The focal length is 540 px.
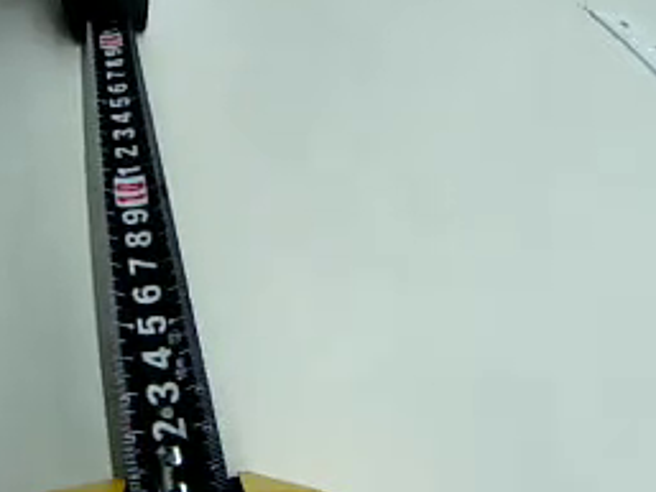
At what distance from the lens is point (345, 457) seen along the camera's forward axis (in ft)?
0.460

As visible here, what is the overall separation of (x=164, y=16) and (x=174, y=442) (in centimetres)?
22.7

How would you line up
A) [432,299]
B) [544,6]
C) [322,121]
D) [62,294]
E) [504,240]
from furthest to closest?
1. [544,6]
2. [322,121]
3. [504,240]
4. [432,299]
5. [62,294]

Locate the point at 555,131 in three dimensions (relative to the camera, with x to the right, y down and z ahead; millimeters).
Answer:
(118, -54, 253)

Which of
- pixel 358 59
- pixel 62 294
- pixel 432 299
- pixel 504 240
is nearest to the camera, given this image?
pixel 62 294

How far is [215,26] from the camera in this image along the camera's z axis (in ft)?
0.853

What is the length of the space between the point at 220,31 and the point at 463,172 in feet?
0.455

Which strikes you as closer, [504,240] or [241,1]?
[504,240]

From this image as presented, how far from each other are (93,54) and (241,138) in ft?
0.246

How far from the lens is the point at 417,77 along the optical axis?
0.257 m

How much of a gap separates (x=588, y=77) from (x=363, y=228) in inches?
8.31

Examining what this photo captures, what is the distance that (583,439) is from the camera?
15.6 centimetres

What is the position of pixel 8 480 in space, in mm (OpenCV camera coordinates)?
(-79, 64, 115)

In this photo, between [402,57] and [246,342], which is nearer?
[246,342]

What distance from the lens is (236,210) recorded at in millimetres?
185

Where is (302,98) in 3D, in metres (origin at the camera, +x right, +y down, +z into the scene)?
(-0.009, -0.064, 0.231)

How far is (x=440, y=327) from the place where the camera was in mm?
172

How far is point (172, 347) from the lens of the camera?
0.129 m

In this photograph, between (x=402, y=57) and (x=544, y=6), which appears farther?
(x=544, y=6)

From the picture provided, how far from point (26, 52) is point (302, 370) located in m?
0.207

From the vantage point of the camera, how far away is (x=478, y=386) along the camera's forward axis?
0.528 ft

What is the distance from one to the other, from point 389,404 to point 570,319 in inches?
3.13

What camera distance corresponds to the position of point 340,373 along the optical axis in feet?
0.511
